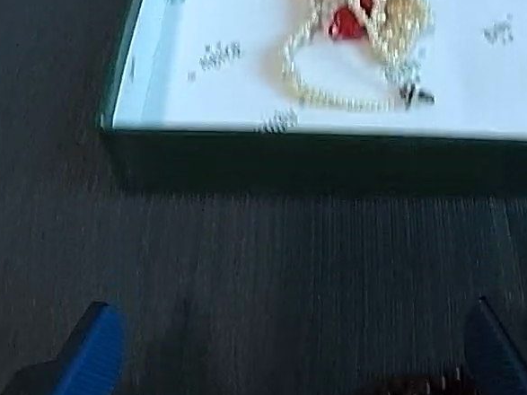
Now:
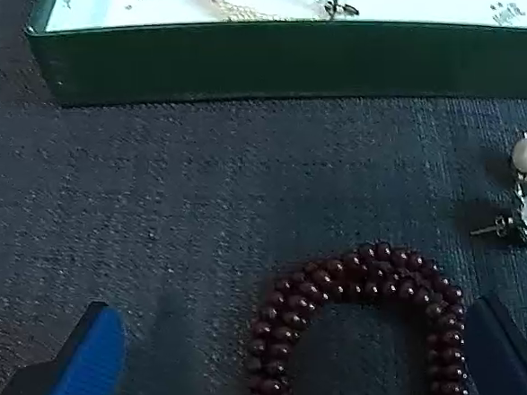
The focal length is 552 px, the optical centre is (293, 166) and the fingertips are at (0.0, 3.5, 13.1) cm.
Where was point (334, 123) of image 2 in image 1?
[412, 226]
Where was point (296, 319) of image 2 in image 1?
out of view
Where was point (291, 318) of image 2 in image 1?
out of view
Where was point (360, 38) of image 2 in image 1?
[438, 146]
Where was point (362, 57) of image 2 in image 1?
[438, 160]
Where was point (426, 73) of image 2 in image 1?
[499, 175]
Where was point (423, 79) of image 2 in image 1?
[496, 181]
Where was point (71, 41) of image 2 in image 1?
[145, 137]
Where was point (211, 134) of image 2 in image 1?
[288, 237]
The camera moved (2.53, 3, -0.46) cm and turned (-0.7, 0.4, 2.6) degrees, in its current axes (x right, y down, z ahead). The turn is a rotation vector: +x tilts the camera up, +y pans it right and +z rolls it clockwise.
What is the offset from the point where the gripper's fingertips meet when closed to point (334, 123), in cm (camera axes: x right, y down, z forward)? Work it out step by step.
In image 1: (412, 226)
Lens distortion: small
Without the rotation = (412, 226) rotated by (0.7, -0.4, -2.6) degrees = (410, 214)
Disparity in y = 214 - 123 = 91 px
Pixels from centre = 214 - 166 = 48 px
Depth = (focal length * move down - pixels from centre * move ahead) / disparity = (552 * 3 - 48 * (-0.46)) / 91 = (1656 - (-22.08)) / 91 = 1678.08 / 91 = 18.4 cm
Right of the camera = (x - centre x) * depth / focal length = (334 - 293) * 18.4 / 552 = 1.4 cm
Down from the camera = (y - centre y) * depth / focal length = (123 - 166) * 18.4 / 552 = -1.4 cm
From the fingertips = (right, down, depth) - fingertips = (1.4, -1.4, 18.4) - (0.0, 3.5, 13.1) = (1.4, -4.9, 5.3) cm
Between the fingers? no
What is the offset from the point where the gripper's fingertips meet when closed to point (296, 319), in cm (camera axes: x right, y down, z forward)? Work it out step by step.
In image 1: out of view, so can't triangulate
Depth: about 13.8 cm
Right of the camera = (x - centre x) * depth / focal length = (296 - 293) * 13.8 / 552 = 0.1 cm
Down from the camera = (y - centre y) * depth / focal length = (319 - 166) * 13.8 / 552 = 3.8 cm
From the fingertips = (right, down, depth) - fingertips = (0.1, 3.8, 13.8) - (0.0, 3.5, 13.1) = (0.1, 0.3, 0.7) cm
Between the fingers? maybe
